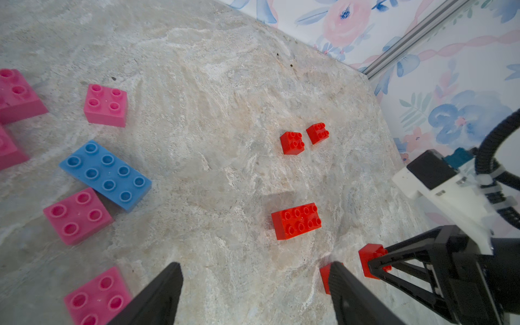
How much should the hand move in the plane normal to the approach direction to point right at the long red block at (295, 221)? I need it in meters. 0.049 m right, 0.073 m down
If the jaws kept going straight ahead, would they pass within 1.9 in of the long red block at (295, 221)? no
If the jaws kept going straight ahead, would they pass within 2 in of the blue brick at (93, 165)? no
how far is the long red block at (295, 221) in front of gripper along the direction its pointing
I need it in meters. around 0.111 m
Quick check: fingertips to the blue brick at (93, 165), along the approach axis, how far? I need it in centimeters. around 8.3 cm
